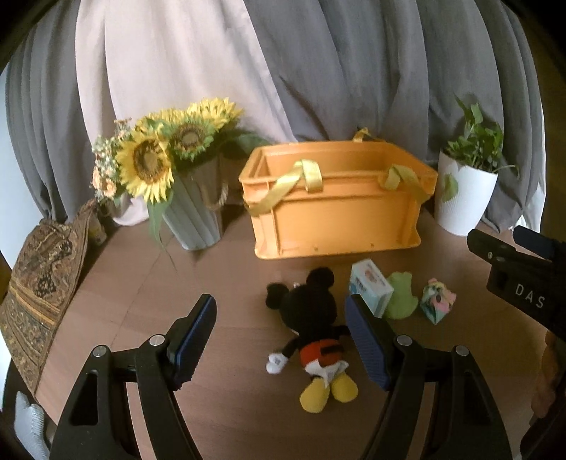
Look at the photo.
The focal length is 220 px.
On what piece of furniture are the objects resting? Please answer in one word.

Table

Which is at less depth: the green soft toy @ (401, 295) or the white potted plant @ (463, 187)?

green soft toy

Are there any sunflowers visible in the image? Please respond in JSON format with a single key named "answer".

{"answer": "yes"}

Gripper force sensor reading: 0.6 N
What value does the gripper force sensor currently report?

0.6 N

How far back from the lens is the round wooden table @ (148, 289)? Give it in millimetres.

323

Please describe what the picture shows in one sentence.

Black gripper jaws extend over a brown table that holds a Mickey Mouse plush toy, several smaller items, an orange crate, a bucket of sunflowers and a plant in a white pot, with grey and white curtains behind.

